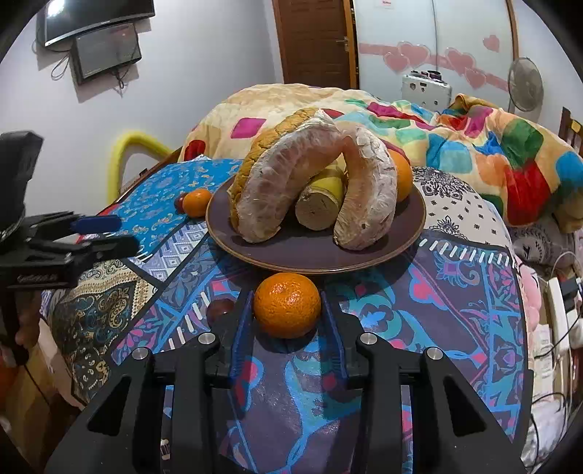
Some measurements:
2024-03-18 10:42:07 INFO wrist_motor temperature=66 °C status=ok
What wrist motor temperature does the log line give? The log gives a wrist motor temperature of 66 °C.
Any idea how far the brown plate near (313, 260) is from the small mandarin near (287, 305)? about 4.5 cm
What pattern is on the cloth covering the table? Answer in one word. Floral
How far into the scene is the small mandarin near (287, 305), counting from the camera? about 10.6 cm
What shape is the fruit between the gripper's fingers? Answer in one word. Round
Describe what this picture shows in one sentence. A black gripper reaches toward an orange on a table with a patterned cloth, where a dish holds bread-like items and a can, with another robot gripper at the left and a colourful blanket behind.
